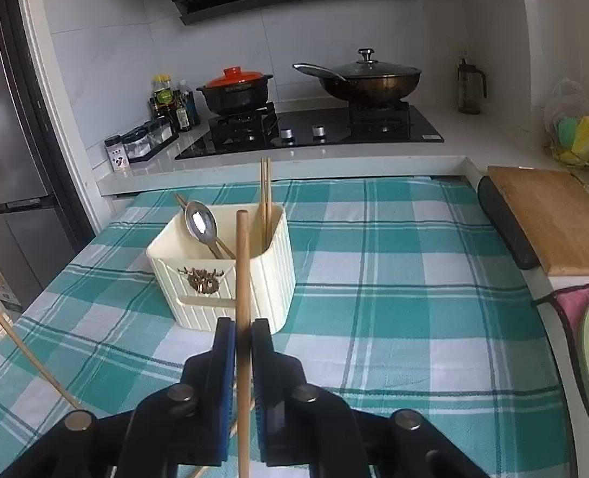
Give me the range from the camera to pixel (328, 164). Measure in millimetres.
762
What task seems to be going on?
Sorting utensils into a holder
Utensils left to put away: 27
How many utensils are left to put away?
27 utensils
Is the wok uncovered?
No, the wok has a lid on it.
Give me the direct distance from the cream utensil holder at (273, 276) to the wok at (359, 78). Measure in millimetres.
653
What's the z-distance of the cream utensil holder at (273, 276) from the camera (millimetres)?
380
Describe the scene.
A kitchen is seen from above a table or counter covered with a green and white checked cloth, with a cream holder containing a spoon and wooden sticks. Behind it, a pot with a red lid and a lidded wok sit on a black gas stove, with bottles and jars to the left. Dark gripper jaws and a wooden stick are in the foreground, and a wooden board is on the right.
